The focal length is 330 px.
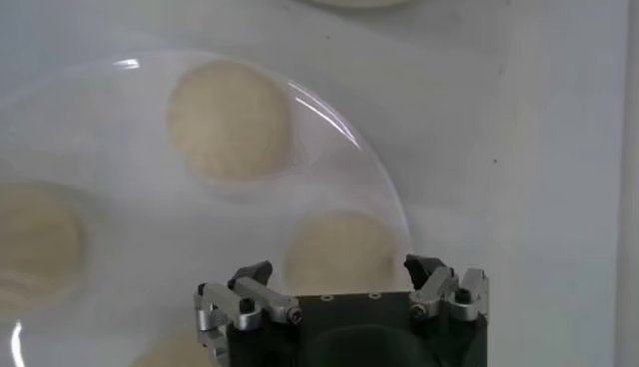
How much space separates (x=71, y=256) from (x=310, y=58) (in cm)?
22.6

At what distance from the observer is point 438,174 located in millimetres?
294

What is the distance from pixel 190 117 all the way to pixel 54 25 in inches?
4.50

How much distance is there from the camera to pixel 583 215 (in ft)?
1.081

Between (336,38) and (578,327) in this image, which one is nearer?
(336,38)

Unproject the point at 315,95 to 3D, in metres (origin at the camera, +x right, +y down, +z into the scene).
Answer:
(-0.006, -0.078, 0.273)

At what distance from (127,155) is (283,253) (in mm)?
130

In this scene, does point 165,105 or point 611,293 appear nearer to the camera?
point 165,105

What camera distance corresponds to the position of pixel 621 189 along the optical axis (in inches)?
13.57

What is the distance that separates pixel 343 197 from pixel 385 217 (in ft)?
0.122

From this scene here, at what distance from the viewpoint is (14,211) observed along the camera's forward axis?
201mm

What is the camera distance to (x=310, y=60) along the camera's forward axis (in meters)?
0.275

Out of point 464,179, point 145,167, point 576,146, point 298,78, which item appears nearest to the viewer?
point 145,167

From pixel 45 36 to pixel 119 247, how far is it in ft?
0.514

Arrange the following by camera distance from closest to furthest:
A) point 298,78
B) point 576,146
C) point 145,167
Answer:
point 145,167, point 298,78, point 576,146

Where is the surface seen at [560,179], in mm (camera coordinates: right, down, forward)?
(240, -11, 328)

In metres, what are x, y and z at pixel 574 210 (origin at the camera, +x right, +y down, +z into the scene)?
(0.254, 0.021, 0.327)

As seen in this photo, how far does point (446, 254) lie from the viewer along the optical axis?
286mm

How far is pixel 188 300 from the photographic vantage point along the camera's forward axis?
23.0cm

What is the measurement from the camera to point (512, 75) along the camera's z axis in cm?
32.8

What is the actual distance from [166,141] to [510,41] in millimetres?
340

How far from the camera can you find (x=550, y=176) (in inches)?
12.79

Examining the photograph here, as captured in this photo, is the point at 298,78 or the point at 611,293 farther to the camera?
the point at 611,293
